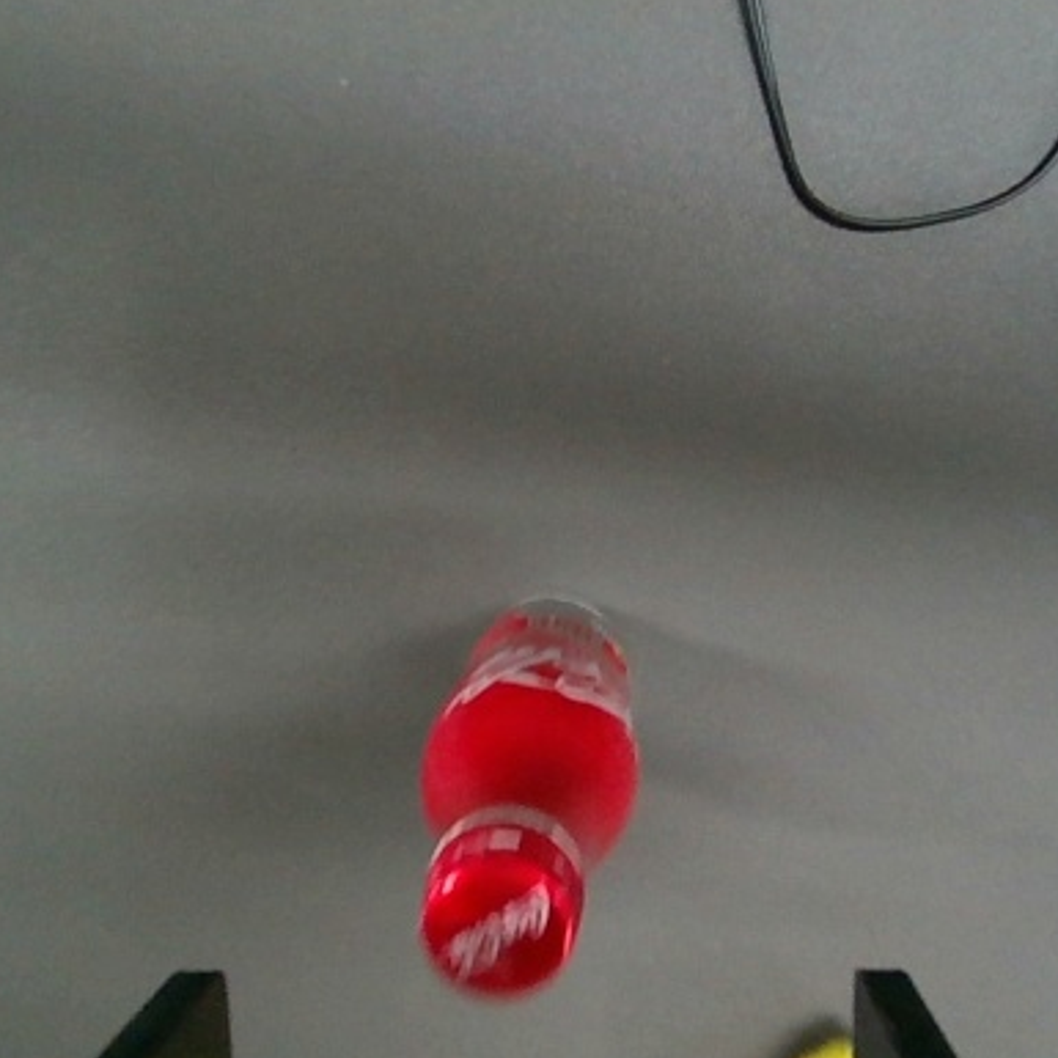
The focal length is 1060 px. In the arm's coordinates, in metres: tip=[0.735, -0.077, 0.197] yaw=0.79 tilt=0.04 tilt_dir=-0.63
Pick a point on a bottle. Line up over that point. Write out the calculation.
Bottle: pixel (531, 757)
Spot straight below the gripper: (537, 917)
Offset right in the picture ~ -0.003 m
Offset up in the picture ~ 0.014 m
Picture right, in the arm's axes = (cos(yaw), sin(yaw)) = (cos(0.79), sin(0.79)) = (0.704, 0.710)
Picture up, in the arm's axes = (-sin(yaw), cos(yaw)) = (-0.710, 0.704)
Move = offset right * picture right + offset up * picture up = -0.003 * (0.704, 0.710) + 0.014 * (-0.710, 0.704) = (-0.012, 0.008) m
New position = tip + move = (0.735, -0.077) + (-0.012, 0.008) = (0.723, -0.069) m
Length of the move = sqrt((-0.012)**2 + 0.008**2) = 0.014 m
Lined up to begin with (within 0.02 m)? 0.014 < 0.02, so yes
